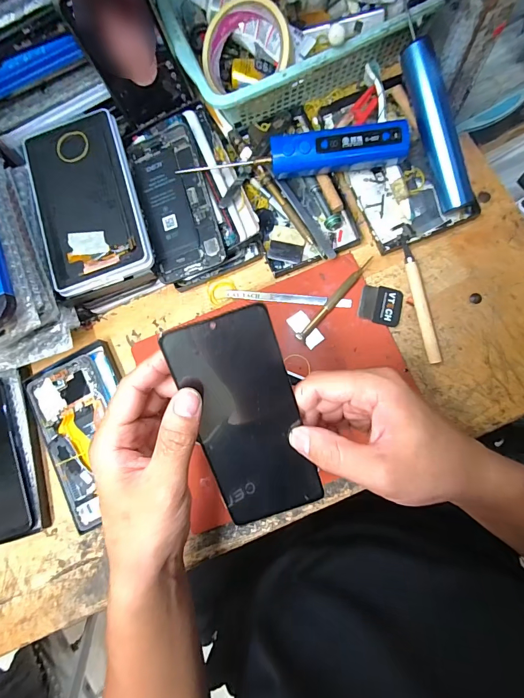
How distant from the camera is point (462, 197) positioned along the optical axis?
0.350 m

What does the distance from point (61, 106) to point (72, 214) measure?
0.368ft

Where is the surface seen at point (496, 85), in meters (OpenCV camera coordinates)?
(0.301, -0.338, 0.467)

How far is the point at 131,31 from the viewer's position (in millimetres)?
329

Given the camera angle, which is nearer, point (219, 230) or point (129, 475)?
point (129, 475)

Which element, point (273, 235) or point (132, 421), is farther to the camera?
point (273, 235)

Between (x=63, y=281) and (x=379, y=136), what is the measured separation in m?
0.332

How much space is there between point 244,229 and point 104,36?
0.662 feet

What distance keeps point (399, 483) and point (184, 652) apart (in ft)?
0.712

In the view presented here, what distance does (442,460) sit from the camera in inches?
8.53

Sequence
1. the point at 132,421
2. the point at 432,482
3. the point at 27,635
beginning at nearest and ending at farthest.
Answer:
the point at 432,482 < the point at 132,421 < the point at 27,635

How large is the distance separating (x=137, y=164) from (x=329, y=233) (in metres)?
0.215

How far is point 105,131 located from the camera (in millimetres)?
371

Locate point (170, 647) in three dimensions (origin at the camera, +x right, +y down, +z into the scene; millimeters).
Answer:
(-67, 218, 266)

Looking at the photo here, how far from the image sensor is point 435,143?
0.346 metres

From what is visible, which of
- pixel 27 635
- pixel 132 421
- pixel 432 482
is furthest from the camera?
pixel 27 635

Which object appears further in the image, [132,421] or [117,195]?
[117,195]

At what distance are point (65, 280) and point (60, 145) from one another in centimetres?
14.5

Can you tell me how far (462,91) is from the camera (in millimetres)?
343

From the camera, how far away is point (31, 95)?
1.194 ft

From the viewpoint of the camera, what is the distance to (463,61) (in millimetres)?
309

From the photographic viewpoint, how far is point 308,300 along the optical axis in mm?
378

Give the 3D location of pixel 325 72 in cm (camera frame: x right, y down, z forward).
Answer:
(6.4, -27.8, 36.6)
